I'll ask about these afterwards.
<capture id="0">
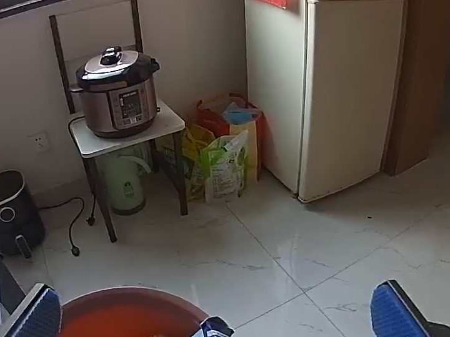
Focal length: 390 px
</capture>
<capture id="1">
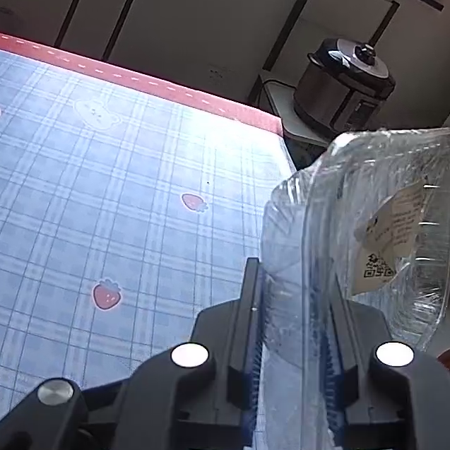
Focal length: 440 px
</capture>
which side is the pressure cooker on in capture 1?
right
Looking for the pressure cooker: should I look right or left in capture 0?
left
